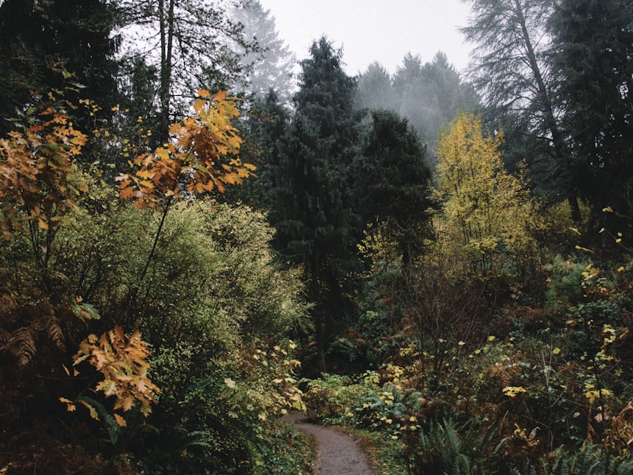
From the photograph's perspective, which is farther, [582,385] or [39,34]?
[39,34]

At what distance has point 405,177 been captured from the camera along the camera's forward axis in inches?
650

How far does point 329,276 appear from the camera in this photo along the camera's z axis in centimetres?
1661

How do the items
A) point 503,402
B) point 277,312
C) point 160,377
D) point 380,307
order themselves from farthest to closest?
point 380,307 → point 277,312 → point 503,402 → point 160,377

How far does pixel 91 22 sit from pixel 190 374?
8.28m

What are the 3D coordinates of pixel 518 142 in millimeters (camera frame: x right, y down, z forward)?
(11085, -5195, 22481)

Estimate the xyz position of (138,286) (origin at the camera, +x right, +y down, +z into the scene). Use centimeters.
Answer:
(-165, 46, 387)

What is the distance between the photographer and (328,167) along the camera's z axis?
16.5m

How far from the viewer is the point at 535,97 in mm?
19188

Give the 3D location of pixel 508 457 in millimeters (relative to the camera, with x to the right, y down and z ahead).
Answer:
(2254, 2573, 4791)

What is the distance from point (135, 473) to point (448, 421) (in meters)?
4.68

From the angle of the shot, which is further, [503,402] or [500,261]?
[500,261]

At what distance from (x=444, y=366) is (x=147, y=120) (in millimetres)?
8454

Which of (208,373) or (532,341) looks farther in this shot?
(532,341)

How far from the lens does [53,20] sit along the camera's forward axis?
26.2 ft

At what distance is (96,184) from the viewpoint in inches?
208

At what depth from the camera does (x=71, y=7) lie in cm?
1002

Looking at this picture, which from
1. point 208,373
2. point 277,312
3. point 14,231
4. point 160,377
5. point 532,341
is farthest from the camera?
point 532,341

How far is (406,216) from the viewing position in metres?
16.2

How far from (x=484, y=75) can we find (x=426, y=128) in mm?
18727

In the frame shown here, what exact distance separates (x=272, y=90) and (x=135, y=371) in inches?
737

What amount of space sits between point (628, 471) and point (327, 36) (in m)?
21.6

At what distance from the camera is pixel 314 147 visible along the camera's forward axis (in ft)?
53.6
